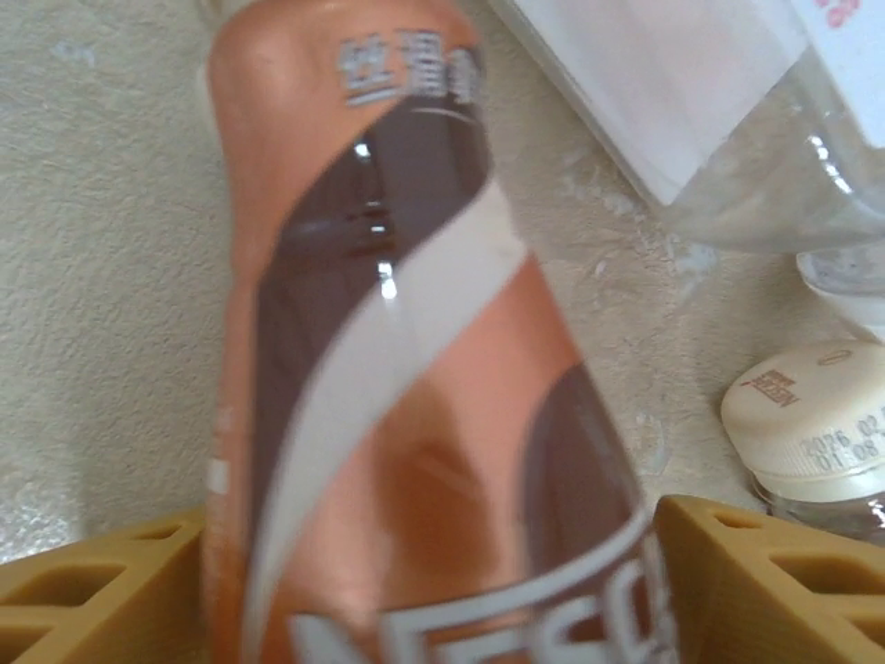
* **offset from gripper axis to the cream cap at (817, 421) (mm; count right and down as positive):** (+65, -17)
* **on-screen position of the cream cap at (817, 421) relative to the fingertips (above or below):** above
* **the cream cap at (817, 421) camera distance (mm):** 92
